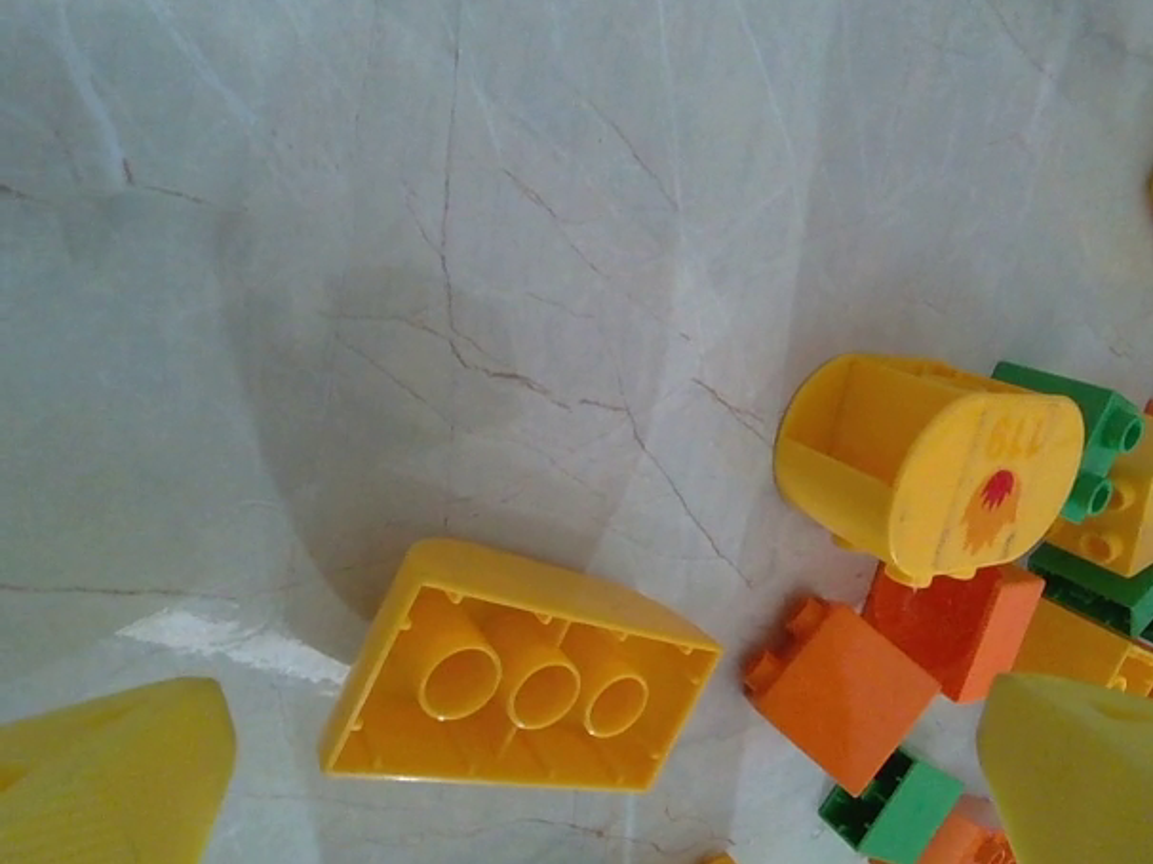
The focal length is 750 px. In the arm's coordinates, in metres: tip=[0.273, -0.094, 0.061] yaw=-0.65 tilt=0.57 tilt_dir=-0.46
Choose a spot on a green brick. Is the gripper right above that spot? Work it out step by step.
Green brick: at (1127, 602)
Where the gripper would land: (509, 613)
Error right in the image ≈ 0.185 m
Error up in the image ≈ -0.055 m
Image right, in the arm's axes = (cos(yaw), sin(yaw)) = (cos(-0.65), sin(-0.65)) = (0.796, -0.605)
Image up, in the arm's axes = (-sin(yaw), cos(yaw)) = (0.605, 0.796)
Move = error right × image right + error up × image up = 0.185 × (0.796, -0.605) + (-0.055) × (0.605, 0.796) = (0.114, -0.156) m
Goal = tip + move = (0.273, -0.094) + (0.114, -0.156) = (0.387, -0.250) m
Distance to move = √(0.114² + (-0.156)²) = 0.193 m
Lined up (within 0.02 m)? 0.193 ≥ 0.02, so no
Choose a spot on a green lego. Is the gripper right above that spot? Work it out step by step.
Green lego: at (889, 824)
Where the gripper would land: (509, 613)
Error right in the image ≈ 0.115 m
Error up in the image ≈ -0.115 m
Image right, in the arm's axes = (cos(yaw), sin(yaw)) = (cos(-0.65), sin(-0.65)) = (0.796, -0.605)
Image up, in the arm's axes = (-sin(yaw), cos(yaw)) = (0.605, 0.796)
Move = error right × image right + error up × image up = 0.115 × (0.796, -0.605) + (-0.115) × (0.605, 0.796) = (0.022, -0.161) m
Goal = tip + move = (0.273, -0.094) + (0.022, -0.161) = (0.295, -0.255) m
Distance to move = √(0.022² + (-0.161)²) = 0.162 m
Lined up (within 0.02 m)? 0.162 ≥ 0.02, so no
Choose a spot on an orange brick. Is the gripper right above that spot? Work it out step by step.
Orange brick: at (834, 687)
Where the gripper would land: (509, 613)
Error right in the image ≈ 0.077 m
Error up in the image ≈ -0.046 m
Image right, in the arm's axes = (cos(yaw), sin(yaw)) = (cos(-0.65), sin(-0.65)) = (0.796, -0.605)
Image up, in the arm's axes = (-sin(yaw), cos(yaw)) = (0.605, 0.796)
Move = error right × image right + error up × image up = 0.077 × (0.796, -0.605) + (-0.046) × (0.605, 0.796) = (0.033, -0.083) m
Goal = tip + move = (0.273, -0.094) + (0.033, -0.083) = (0.306, -0.177) m
Distance to move = √(0.033² + (-0.083)²) = 0.089 m
Lined up (within 0.02 m)? 0.089 ≥ 0.02, so no
